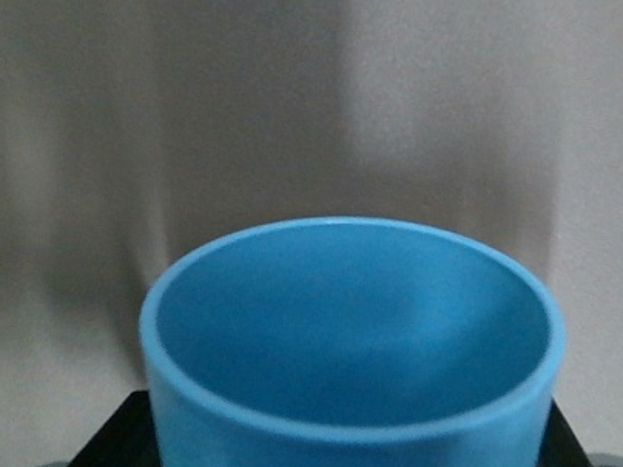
**Please report the distance between the lens and the light-blue cup seen at (347,398).
(A) 288 mm
(B) 527 mm
(C) 158 mm**
(C) 158 mm

**How far vertically does the light-blue cup seen at (347,398) sit from the gripper's forward line, in the gripper's own frame?**
4 mm up

